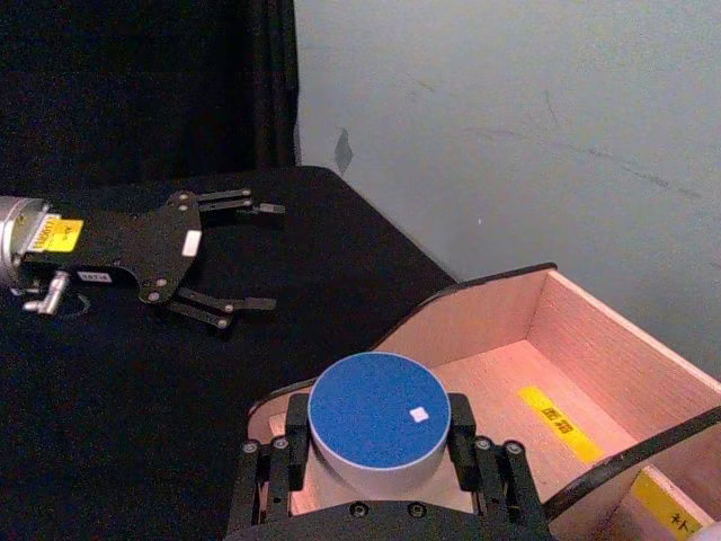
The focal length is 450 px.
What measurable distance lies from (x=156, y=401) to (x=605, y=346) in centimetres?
31.2

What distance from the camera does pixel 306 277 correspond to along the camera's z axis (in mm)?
492

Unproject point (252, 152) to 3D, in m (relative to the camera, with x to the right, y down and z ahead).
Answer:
(-0.213, -0.240, 0.902)

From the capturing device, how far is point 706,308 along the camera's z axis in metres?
0.271

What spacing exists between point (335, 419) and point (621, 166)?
27.4 centimetres

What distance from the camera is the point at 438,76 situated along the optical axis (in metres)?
0.460

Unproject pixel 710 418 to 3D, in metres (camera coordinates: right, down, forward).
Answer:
(0.144, 0.060, 0.179)

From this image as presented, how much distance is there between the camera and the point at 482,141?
0.423m

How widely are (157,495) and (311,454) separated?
0.192m

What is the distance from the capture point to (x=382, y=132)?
23.51 inches

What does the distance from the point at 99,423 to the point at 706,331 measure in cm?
41.7

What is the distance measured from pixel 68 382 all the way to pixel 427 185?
0.407 m

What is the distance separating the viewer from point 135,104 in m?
0.743

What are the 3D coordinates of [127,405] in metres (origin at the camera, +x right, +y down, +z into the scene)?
(-0.176, 0.103, 0.337)

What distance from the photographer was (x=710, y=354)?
0.906 ft

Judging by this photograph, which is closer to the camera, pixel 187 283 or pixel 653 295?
pixel 187 283

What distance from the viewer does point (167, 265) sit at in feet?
0.864

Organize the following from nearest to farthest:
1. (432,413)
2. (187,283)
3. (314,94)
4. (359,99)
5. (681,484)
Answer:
(432,413), (681,484), (187,283), (359,99), (314,94)

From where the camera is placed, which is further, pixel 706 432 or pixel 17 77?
pixel 17 77

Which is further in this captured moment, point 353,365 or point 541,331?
point 541,331

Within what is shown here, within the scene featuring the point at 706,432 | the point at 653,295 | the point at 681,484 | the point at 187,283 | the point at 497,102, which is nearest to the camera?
the point at 706,432

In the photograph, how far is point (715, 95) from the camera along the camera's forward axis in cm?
24.4

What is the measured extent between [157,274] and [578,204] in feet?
0.998
